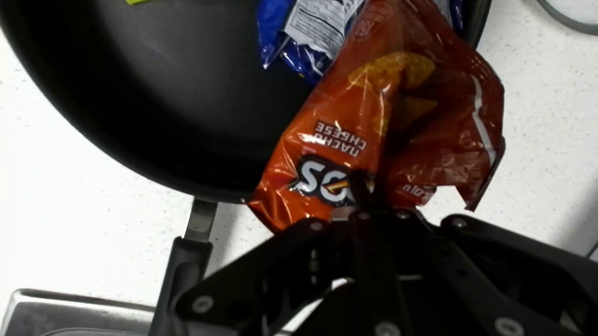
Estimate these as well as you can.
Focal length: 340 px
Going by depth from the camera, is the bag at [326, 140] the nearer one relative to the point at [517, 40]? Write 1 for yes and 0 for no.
1
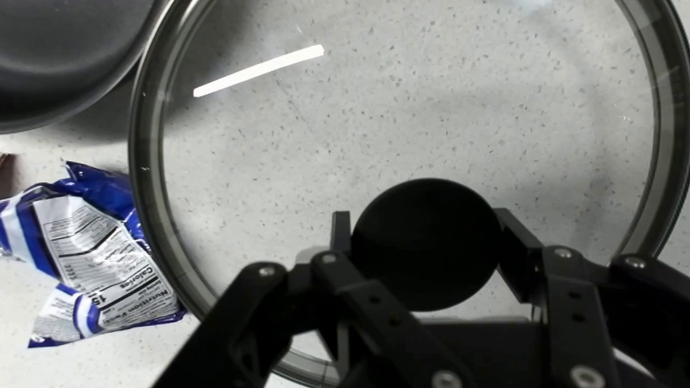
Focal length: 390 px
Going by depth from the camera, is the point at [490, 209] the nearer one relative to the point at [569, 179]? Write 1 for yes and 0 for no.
1
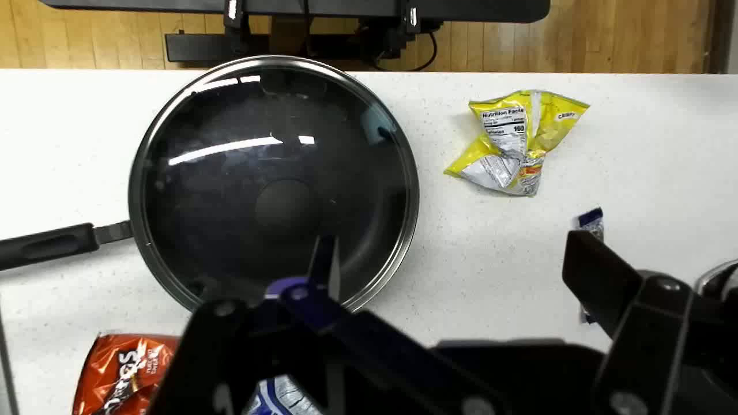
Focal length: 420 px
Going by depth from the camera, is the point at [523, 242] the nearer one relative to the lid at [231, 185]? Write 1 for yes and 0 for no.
0
